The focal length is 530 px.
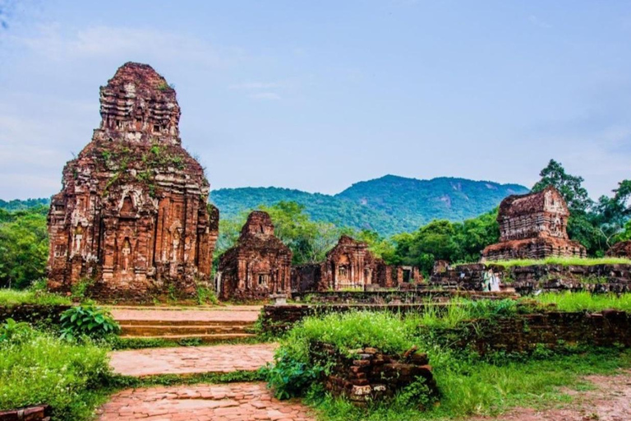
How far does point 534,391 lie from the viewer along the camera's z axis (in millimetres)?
6633

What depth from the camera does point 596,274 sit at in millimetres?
18062

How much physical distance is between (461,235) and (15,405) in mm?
47964

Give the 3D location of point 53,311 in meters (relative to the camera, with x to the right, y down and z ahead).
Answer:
(-4.87, 1.87, 9.82)

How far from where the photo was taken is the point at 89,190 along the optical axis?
790 inches

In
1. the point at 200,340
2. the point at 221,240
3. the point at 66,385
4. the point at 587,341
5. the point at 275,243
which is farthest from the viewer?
the point at 221,240

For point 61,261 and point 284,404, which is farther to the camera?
point 61,261

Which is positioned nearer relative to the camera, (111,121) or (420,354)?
(420,354)

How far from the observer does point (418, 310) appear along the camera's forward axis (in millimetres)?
10367

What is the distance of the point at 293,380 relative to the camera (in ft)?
22.1

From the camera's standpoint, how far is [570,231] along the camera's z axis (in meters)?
42.1

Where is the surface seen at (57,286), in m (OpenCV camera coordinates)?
(-9.49, 2.79, 19.38)

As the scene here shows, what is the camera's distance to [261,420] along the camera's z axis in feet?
18.7

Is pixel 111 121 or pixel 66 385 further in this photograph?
pixel 111 121

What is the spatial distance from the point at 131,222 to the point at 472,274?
13.2m

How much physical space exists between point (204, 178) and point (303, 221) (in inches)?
1216

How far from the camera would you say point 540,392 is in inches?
259

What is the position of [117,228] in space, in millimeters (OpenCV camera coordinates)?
(-7230, 646, 19297)

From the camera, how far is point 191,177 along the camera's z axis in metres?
21.8

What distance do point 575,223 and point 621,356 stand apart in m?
36.5

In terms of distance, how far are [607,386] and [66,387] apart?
6734 mm

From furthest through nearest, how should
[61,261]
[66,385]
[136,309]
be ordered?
[61,261] > [136,309] > [66,385]

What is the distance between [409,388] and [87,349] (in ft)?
14.5
